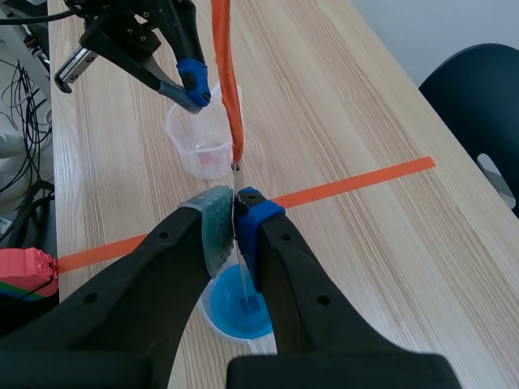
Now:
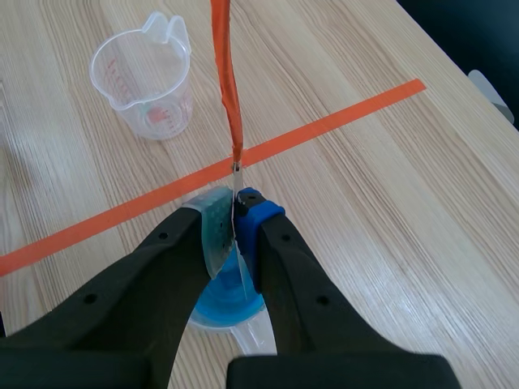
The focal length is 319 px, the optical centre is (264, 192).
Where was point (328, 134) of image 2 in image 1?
[346, 193]
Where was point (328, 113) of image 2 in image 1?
[348, 176]
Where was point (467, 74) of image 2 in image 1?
[475, 156]
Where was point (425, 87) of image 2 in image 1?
[434, 165]
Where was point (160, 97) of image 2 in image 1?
[216, 149]
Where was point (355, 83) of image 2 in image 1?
[374, 153]
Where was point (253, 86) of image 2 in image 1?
[288, 145]
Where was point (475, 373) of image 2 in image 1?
out of view
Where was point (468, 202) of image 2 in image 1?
[462, 269]
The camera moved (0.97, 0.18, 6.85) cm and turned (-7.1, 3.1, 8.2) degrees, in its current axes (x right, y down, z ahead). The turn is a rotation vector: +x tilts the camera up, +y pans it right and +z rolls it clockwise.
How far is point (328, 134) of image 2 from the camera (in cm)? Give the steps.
In image 1: (346, 193)
Lens distortion: small
Without the rotation = (346, 193) rotated by (7.1, -3.1, -8.2) degrees = (325, 143)
Disparity in y = 143 - 134 = 9 px, too small to triangulate
Depth by eye ≈ 37.7 cm
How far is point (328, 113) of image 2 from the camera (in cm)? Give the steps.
In image 1: (348, 176)
Lens distortion: small
Without the rotation = (348, 176) rotated by (7.1, -3.1, -8.2) degrees = (325, 126)
Disparity in y = 126 - 113 = 13 px
Pixels from centre = 126 - 192 = -66 px
Depth = (focal length · move down - pixels from centre · move ahead) / disparity = (319 · 0.18 - (-66) · 6.85) / 13 = (57.42 - (-452.1)) / 13 = 509.52 / 13 = 39.2 cm
